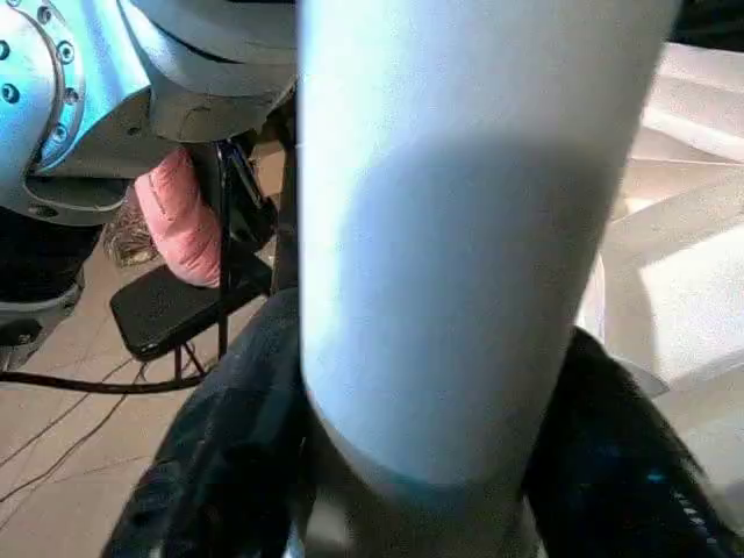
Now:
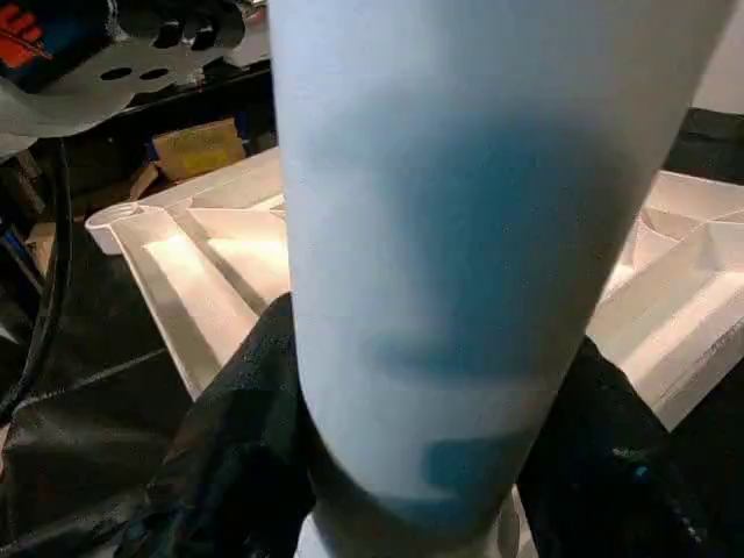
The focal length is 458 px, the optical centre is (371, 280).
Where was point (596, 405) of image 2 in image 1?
on the gripper
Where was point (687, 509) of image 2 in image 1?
on the gripper
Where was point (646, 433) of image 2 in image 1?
on the gripper
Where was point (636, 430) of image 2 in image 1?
on the gripper
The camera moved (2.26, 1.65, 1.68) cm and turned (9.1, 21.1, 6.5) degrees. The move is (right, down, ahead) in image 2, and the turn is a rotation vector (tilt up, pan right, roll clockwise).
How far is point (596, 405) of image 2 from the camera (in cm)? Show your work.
In image 1: it moves with the camera, so can't triangulate
Estimated depth ≈ 6.8 cm
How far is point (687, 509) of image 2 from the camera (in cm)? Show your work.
In image 1: it moves with the camera, so can't triangulate
Estimated depth ≈ 5.5 cm
